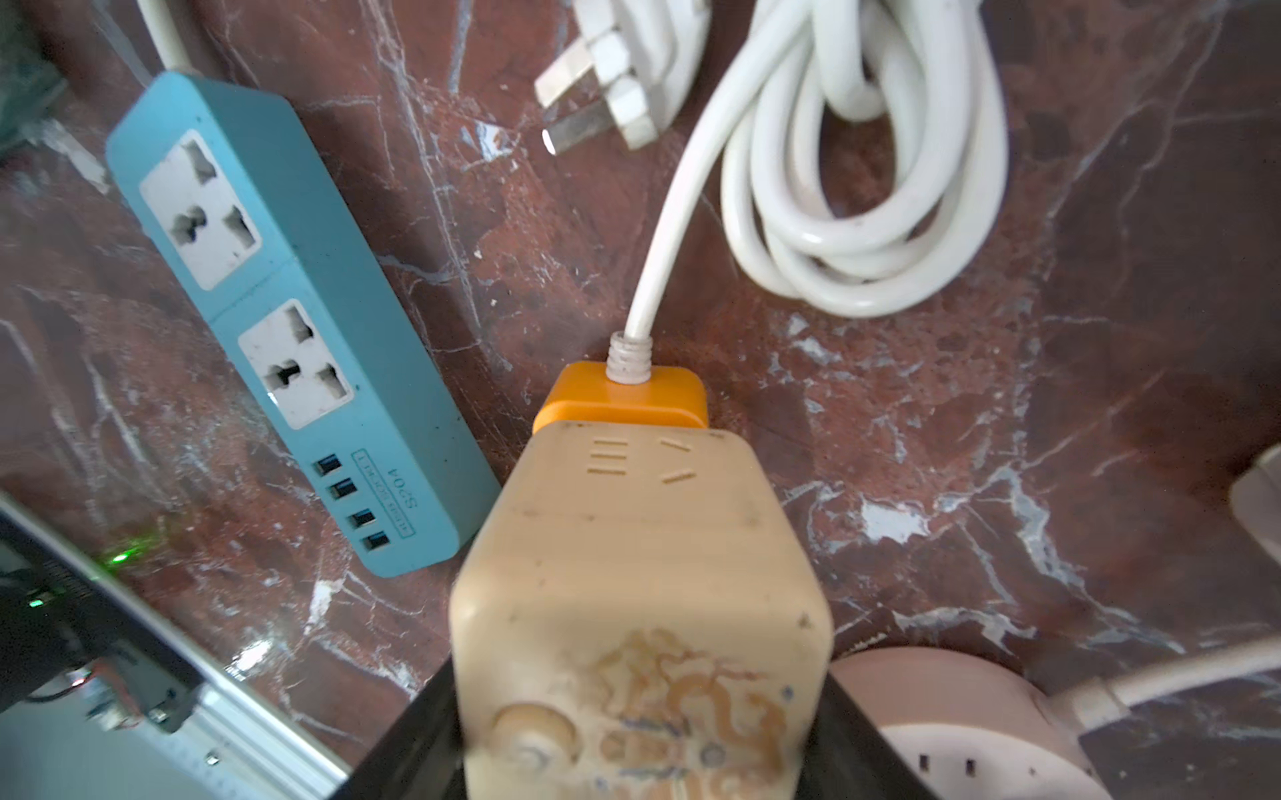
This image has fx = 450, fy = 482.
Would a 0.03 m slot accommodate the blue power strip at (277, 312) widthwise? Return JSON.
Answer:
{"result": false}
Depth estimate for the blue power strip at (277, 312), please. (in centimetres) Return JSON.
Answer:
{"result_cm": 14.3}
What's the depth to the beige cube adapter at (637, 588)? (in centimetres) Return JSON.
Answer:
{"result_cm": 6.0}
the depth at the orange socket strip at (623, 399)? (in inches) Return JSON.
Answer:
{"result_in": 4.6}
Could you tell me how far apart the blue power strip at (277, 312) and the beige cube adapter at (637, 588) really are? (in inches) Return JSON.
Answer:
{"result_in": 5.9}
